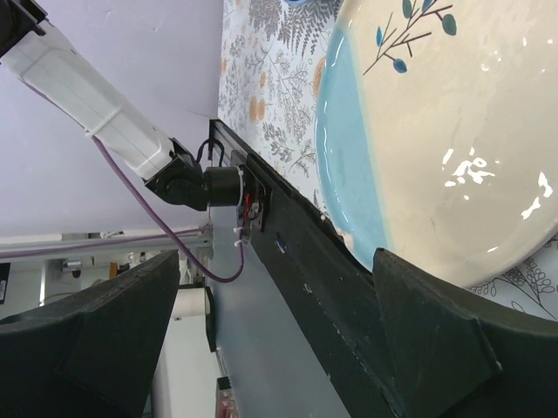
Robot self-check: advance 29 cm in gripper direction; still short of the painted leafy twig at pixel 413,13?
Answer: no
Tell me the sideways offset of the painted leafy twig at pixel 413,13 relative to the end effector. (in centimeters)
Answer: The left/right gap between the gripper fingers and the painted leafy twig at pixel 413,13 measures 7.7 cm right.
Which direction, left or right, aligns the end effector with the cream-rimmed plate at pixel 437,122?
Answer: With respect to the fingers, the cream-rimmed plate at pixel 437,122 is located on the right.
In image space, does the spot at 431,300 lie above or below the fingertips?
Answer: The spot at 431,300 appears below the fingertips in the photo.
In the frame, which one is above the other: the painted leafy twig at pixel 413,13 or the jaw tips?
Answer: The painted leafy twig at pixel 413,13 appears above the jaw tips in the frame.
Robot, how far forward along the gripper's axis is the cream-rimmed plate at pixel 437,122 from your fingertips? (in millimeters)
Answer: Projected onto the approach axis, the distance from the fingertips to the cream-rimmed plate at pixel 437,122 comes to 72 mm.
